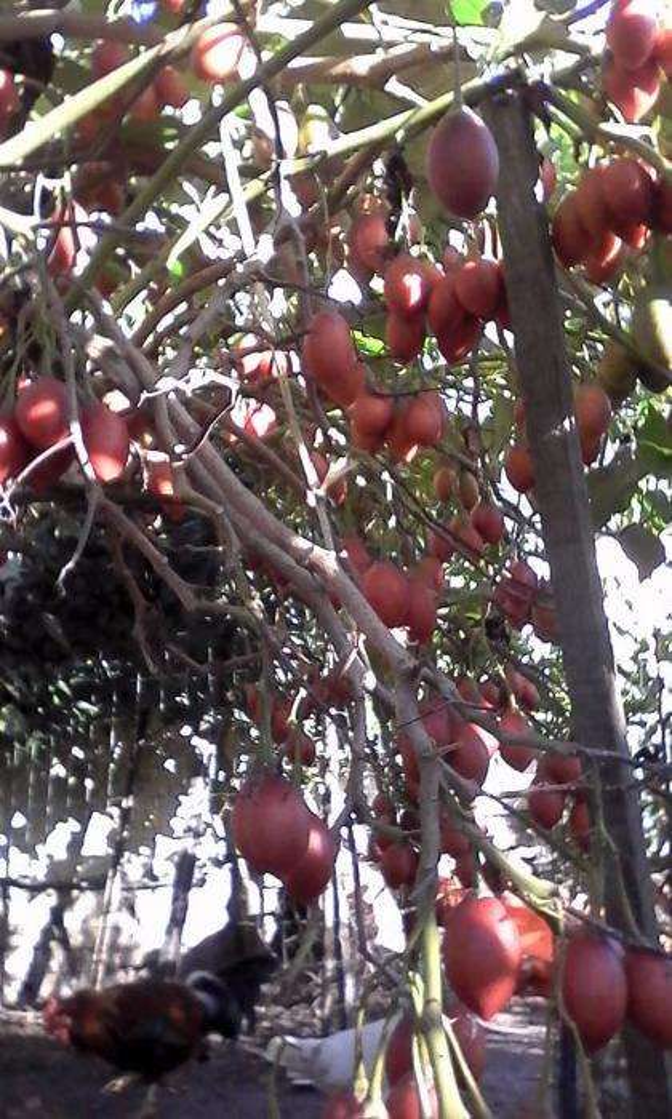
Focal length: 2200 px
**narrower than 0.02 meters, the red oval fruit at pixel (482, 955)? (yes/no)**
no

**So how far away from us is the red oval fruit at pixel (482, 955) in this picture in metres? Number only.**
1.21

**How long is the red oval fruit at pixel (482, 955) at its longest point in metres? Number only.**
0.07

